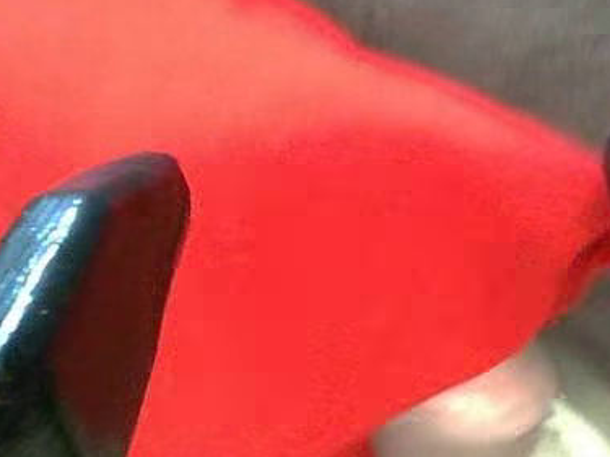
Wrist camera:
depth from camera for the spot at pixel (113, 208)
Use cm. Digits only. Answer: 7.6
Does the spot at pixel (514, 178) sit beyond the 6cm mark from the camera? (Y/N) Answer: Y
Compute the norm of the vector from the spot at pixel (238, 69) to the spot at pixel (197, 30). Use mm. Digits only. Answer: 23
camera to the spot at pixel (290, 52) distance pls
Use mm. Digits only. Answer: 154
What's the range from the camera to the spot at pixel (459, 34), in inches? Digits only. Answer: 7.3
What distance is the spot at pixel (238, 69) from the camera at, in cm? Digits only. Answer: 16.0
